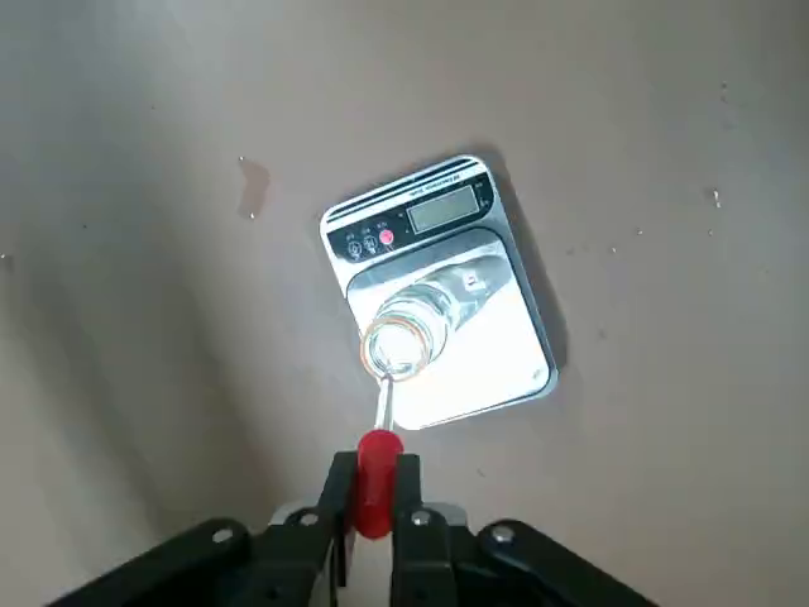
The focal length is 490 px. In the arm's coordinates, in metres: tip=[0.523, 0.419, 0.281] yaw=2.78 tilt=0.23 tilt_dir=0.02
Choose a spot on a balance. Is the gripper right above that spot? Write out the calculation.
Balance: at (434, 221)
Where the gripper would land: (462, 314)
Offset right in the image: about -0.025 m
Offset up in the image: about 0.072 m
Image right, in the arm's axes = (cos(yaw), sin(yaw)) = (cos(2.78), sin(2.78)) = (-0.935, 0.354)
Image up, in the arm's axes = (-sin(yaw), cos(yaw)) = (-0.354, -0.935)
Move = offset right * image right + offset up * image up = -0.025 * (-0.935, 0.354) + 0.072 * (-0.354, -0.935) = (-0.002, -0.076) m
New position = tip + move = (0.523, 0.419) + (-0.002, -0.076) = (0.521, 0.343) m
Length of the move = sqrt((-0.002)^2 + (-0.076)^2) = 0.076 m
Lined up (within 0.02 m)? 0.076 >= 0.02, so no
